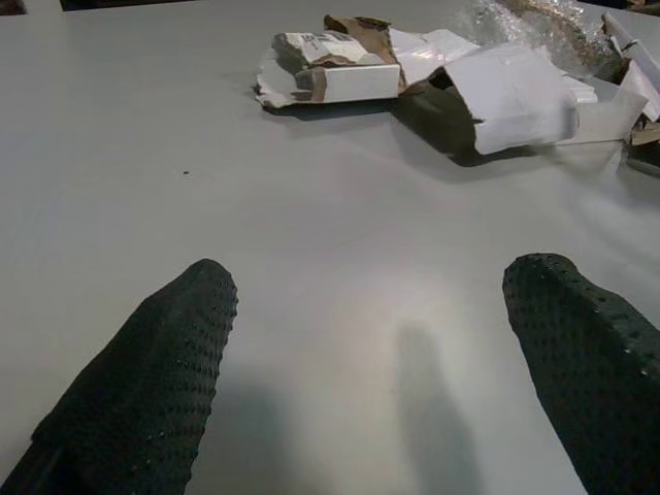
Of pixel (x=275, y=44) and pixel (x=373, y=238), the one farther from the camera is pixel (x=275, y=44).
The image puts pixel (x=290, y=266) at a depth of 0.176 m.
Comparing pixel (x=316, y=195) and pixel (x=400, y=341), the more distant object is pixel (x=316, y=195).
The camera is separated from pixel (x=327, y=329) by 0.153 m.
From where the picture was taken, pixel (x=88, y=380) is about 0.061 m away.
